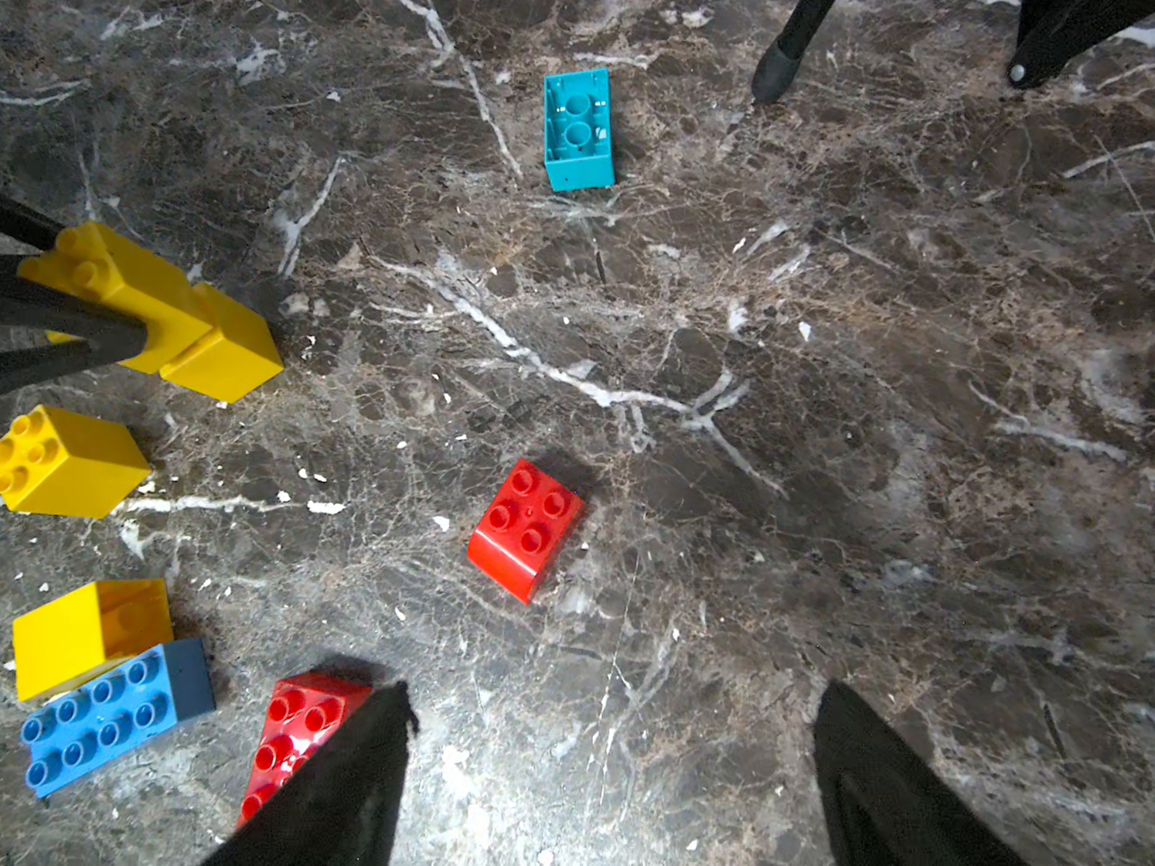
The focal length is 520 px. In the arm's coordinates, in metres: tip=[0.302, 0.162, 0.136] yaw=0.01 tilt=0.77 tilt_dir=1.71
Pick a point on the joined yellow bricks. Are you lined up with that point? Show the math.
Joined yellow bricks: at (205, 330)
Spot straight below the gripper: (640, 645)
Error right in the image ≈ -0.177 m
Error up in the image ≈ 0.114 m
Image right, in the arm's axes = (cos(yaw), sin(yaw)) = (cos(0.01), sin(0.01)) = (1.000, 0.010)
Image up, in the arm's axes = (-sin(yaw), cos(yaw)) = (-0.010, 1.000)
Move = error right × image right + error up × image up = -0.177 × (1.000, 0.010) + 0.114 × (-0.010, 1.000) = (-0.178, 0.112) m
Goal = tip + move = (0.302, 0.162) + (-0.178, 0.112) = (0.124, 0.274) m
Distance to move = √((-0.178)² + 0.112²) = 0.210 m
Lined up (within 0.02 m)? 0.210 ≥ 0.02, so no
